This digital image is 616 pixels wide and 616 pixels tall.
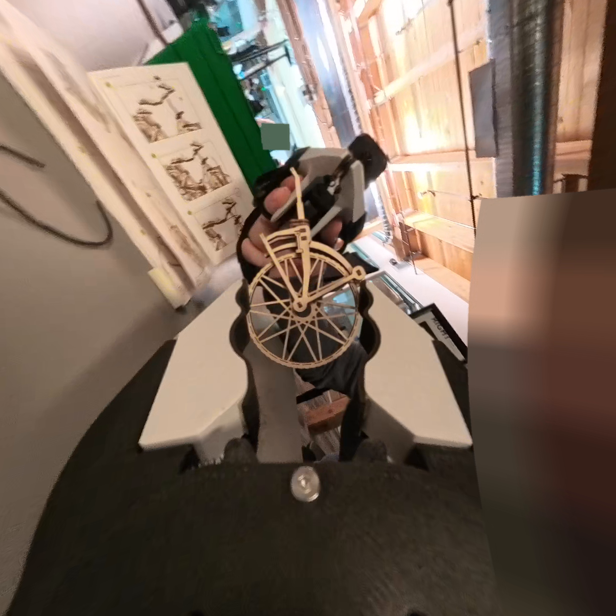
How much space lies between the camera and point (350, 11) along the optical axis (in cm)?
433.7

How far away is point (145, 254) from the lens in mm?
166

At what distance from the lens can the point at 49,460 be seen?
7.9 centimetres

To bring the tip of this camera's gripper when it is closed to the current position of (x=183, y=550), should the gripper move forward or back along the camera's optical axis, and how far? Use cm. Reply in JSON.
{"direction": "back", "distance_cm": 11.0}

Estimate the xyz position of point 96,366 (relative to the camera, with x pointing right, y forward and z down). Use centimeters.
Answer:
(-8.6, 10.5, 2.4)

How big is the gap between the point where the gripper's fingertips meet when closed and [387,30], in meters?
6.278

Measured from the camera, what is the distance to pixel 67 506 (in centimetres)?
5.0

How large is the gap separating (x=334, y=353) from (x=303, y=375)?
0.262 metres

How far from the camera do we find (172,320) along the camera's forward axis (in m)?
0.166

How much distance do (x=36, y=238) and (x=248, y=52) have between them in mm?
4394

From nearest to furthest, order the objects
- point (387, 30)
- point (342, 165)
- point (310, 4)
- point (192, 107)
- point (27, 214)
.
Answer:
point (27, 214), point (342, 165), point (192, 107), point (387, 30), point (310, 4)

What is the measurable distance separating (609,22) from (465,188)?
2.735m

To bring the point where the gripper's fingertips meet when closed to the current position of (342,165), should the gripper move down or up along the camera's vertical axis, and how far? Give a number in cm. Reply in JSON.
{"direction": "up", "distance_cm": 6.4}

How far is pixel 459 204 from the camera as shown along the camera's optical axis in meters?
4.430

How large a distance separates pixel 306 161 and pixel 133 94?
16.6 centimetres

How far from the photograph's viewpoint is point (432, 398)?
0.071m

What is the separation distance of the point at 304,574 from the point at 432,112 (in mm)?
5402

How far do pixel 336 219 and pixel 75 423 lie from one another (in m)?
0.185

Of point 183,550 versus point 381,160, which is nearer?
point 183,550

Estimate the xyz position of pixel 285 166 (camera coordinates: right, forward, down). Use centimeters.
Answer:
(-1.8, 20.5, -11.2)

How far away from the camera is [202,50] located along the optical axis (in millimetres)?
290

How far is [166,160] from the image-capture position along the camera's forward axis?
0.752 ft

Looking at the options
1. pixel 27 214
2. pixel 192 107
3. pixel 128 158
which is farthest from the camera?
pixel 192 107

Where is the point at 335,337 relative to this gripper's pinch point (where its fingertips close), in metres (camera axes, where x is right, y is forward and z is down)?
(0.016, -0.001, 0.032)

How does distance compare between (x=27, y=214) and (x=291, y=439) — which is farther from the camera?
(x=291, y=439)

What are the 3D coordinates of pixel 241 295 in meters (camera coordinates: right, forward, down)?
(-0.030, 0.117, -0.006)

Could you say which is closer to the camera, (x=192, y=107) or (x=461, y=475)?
(x=461, y=475)
